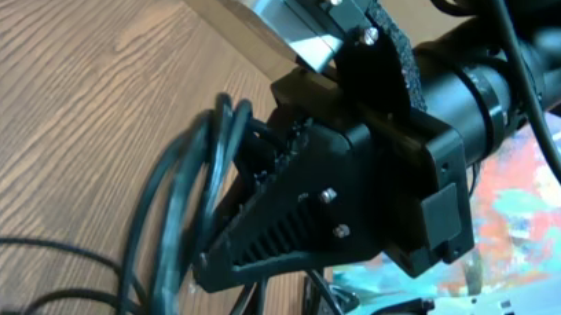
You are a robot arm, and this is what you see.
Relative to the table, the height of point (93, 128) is 0.0 centimetres.
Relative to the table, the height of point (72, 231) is 0.0 centimetres.
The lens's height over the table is 35.4 centimetres.
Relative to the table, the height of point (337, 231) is 26.6 centimetres.
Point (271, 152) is 26.7 centimetres above the table.
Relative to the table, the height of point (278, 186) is 26.7 centimetres.
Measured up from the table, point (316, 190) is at 27.4 centimetres.
